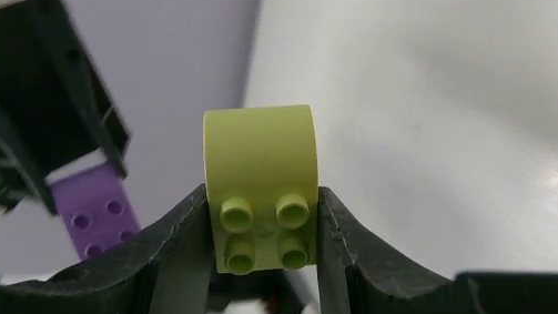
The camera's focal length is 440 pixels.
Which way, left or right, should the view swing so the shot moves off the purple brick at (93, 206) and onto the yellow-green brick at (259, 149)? right
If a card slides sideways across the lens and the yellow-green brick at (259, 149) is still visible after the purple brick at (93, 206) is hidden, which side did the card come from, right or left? left
